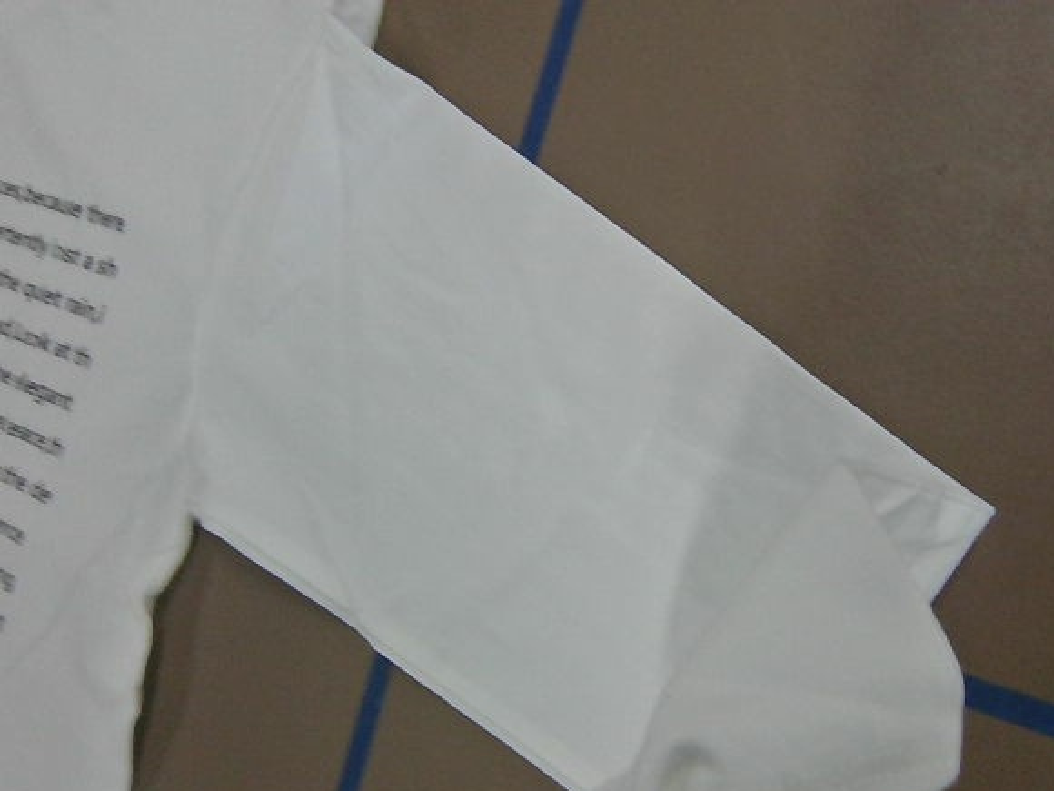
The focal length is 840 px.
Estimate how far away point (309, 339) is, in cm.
36.5
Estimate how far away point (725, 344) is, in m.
0.305
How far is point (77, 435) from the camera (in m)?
0.399
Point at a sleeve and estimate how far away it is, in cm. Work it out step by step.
Position in the image: (486, 428)
Edge pixels: (428, 685), (715, 302)
Apparent size = sqrt((715 - 428)**2 + (685 - 302)**2) = 479 px
True size ~ 18.4 cm
Depth = focal length * true size / apparent size = 840 * 18.4 / 479 = 32.3 cm
